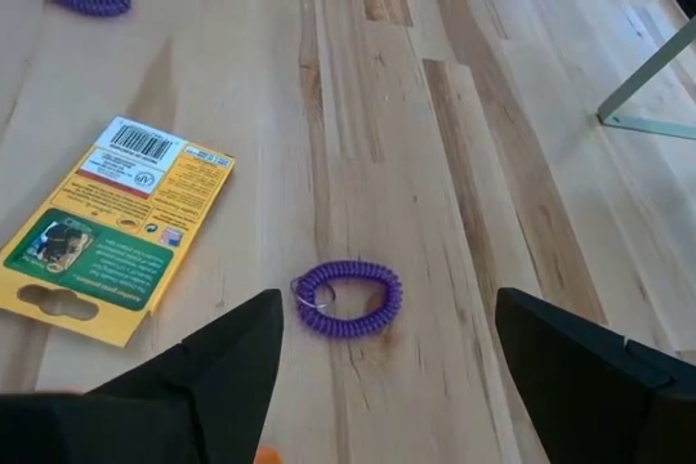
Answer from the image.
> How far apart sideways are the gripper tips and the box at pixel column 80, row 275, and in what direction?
Estimate: 137 mm to the left.
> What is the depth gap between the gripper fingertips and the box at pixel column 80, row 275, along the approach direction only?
Close to 71 mm.
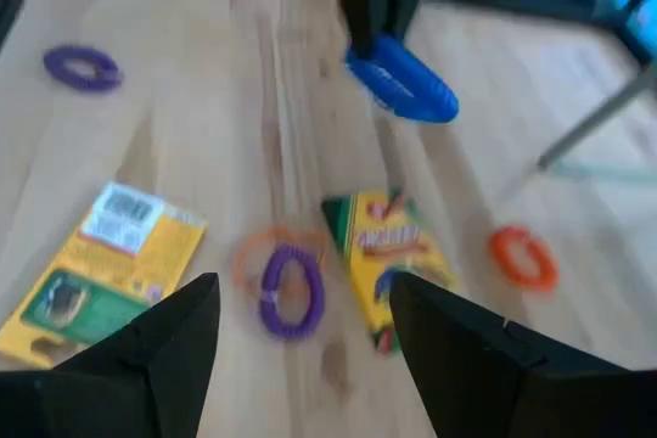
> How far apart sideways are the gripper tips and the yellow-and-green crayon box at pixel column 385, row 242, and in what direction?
Estimate: 65 mm to the right.
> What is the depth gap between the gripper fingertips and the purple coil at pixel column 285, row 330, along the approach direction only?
Close to 99 mm.
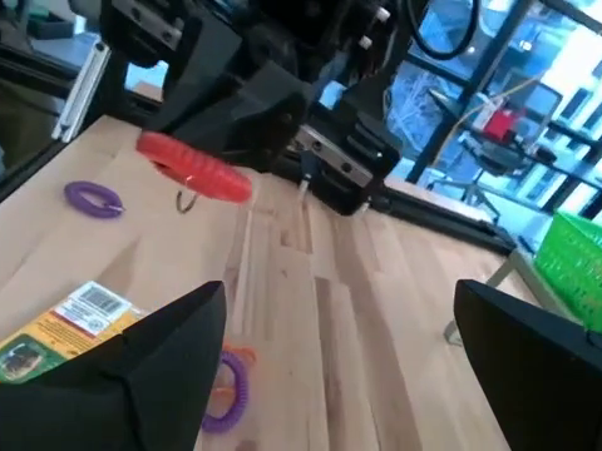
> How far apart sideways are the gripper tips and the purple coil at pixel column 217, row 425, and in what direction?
Estimate: 75 mm to the left.
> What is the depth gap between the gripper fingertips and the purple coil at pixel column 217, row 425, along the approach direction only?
Close to 114 mm.
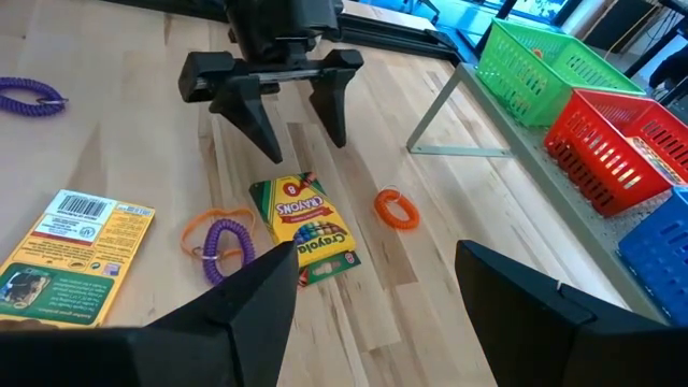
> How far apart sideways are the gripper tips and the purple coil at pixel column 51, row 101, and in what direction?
Estimate: 290 mm to the left.
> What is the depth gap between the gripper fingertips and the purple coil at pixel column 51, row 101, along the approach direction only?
Close to 231 mm.
